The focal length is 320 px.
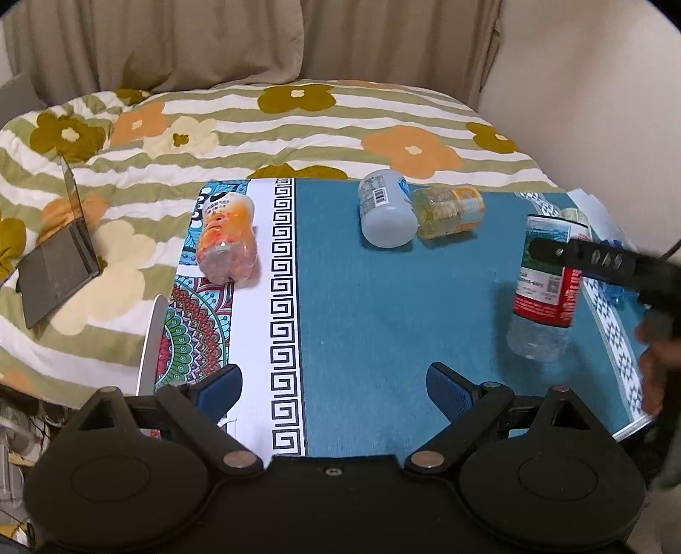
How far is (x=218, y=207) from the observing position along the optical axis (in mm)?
291

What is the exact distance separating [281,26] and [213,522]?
4.380 ft

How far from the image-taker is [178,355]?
0.253m

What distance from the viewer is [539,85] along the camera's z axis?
839mm

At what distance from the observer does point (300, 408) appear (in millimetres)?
249

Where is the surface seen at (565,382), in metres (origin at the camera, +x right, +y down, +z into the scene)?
(0.258, 0.096, 0.274)

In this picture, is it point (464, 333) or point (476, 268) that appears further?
point (476, 268)

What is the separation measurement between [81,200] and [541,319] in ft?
3.286

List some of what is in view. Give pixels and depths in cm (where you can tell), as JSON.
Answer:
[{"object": "blue tablecloth", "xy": [362, 319], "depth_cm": 30.1}, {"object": "laptop", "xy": [60, 264]}]

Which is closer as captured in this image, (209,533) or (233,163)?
(209,533)

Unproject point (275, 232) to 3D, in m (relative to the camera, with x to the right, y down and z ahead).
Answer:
(-0.066, -0.071, 0.352)

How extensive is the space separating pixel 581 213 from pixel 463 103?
1233mm

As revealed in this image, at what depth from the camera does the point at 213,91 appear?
3.102 ft

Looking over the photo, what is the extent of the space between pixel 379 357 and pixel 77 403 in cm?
53.5

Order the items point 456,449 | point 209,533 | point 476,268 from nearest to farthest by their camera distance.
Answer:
1. point 209,533
2. point 456,449
3. point 476,268

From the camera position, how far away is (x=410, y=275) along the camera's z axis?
0.335 metres

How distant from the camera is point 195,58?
0.960 meters

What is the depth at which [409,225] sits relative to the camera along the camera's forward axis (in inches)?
12.71
